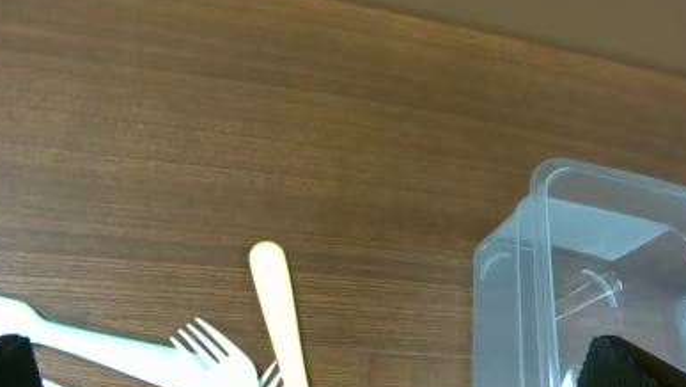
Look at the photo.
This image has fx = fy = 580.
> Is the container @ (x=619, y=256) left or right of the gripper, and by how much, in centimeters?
right 20.7
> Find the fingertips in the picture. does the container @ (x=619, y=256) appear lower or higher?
higher
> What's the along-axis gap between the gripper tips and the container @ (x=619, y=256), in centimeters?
25.0
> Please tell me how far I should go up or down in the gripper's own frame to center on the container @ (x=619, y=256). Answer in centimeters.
down 15.8
